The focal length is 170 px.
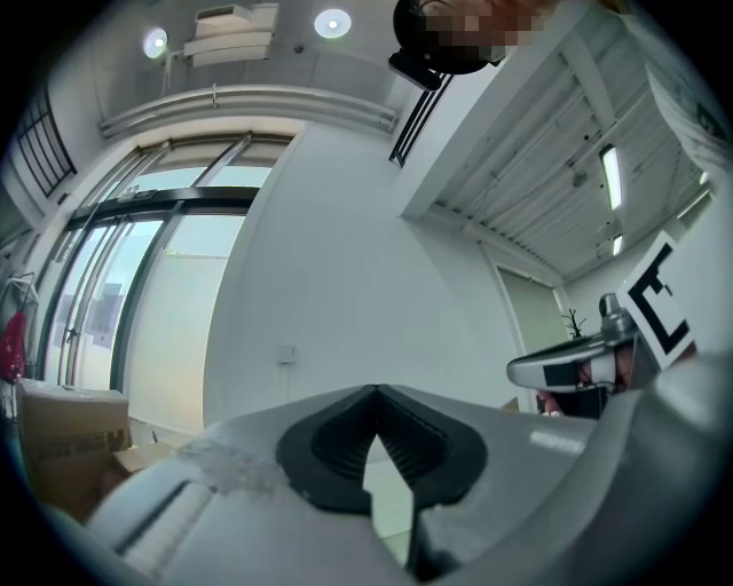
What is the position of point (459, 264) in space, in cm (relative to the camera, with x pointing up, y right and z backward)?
(29.2, 81.3, -148.7)

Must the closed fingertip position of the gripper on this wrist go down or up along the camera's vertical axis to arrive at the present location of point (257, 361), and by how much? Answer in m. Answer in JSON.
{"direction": "down", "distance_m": 0.236}

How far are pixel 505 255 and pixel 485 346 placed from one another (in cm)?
166.7

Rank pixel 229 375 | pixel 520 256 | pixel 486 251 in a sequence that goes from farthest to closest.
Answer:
1. pixel 520 256
2. pixel 486 251
3. pixel 229 375

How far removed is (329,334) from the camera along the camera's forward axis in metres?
0.830

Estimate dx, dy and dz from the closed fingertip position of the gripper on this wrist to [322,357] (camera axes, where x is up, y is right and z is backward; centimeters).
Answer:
(-23.6, -24.2, -66.2)

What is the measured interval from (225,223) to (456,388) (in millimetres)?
2250

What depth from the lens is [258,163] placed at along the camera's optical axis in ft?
5.779

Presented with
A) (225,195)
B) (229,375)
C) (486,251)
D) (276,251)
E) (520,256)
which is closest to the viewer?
(229,375)

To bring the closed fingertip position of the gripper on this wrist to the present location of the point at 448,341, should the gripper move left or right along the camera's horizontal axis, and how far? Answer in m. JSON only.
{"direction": "right", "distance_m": 0.496}

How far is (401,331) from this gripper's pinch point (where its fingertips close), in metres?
0.896

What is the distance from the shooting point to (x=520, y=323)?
6.064ft

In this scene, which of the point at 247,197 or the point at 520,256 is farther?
the point at 520,256

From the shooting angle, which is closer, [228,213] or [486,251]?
[228,213]

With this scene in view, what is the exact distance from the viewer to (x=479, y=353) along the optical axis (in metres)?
1.129

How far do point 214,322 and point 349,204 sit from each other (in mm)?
1230

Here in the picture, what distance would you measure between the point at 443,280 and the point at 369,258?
2.040 feet

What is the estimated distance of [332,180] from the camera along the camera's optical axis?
1386 millimetres

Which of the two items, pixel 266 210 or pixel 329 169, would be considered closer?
pixel 266 210

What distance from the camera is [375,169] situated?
1741 mm

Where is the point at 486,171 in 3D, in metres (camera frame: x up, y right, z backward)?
(1.183, 1.073, -1.237)

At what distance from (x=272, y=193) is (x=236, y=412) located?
4.554ft

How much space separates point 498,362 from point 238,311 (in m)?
1.794

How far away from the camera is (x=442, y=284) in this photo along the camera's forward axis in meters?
1.280

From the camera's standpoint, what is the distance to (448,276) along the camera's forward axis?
134.6 cm

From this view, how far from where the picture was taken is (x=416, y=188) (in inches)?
47.70

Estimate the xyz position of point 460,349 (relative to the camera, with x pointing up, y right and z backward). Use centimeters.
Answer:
(-36.5, 60.8, -107.9)
